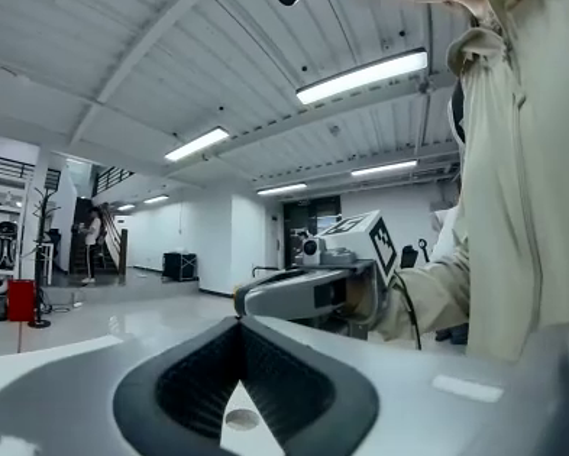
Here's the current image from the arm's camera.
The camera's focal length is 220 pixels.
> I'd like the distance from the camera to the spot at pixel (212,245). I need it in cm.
450 cm
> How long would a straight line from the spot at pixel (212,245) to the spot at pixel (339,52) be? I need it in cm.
403 cm
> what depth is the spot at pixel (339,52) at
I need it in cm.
169 cm
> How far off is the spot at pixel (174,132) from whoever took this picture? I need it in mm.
2782 mm
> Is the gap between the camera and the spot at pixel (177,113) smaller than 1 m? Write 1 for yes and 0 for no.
0
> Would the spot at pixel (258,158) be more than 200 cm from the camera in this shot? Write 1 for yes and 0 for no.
1
